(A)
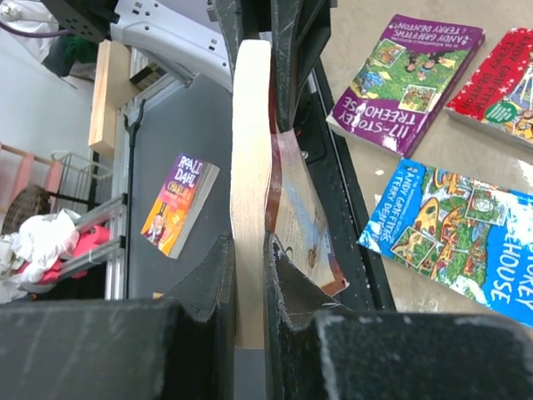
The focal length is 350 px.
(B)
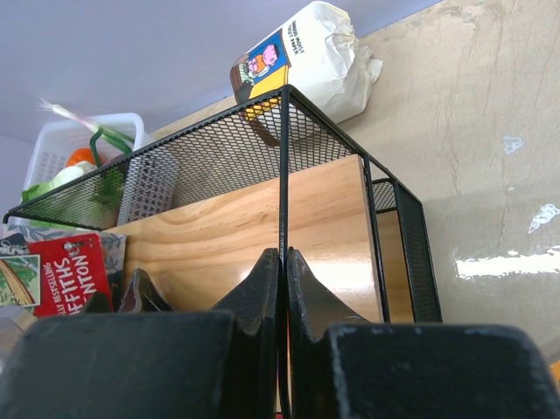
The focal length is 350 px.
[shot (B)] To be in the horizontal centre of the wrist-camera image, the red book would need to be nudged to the right.
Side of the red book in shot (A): right.
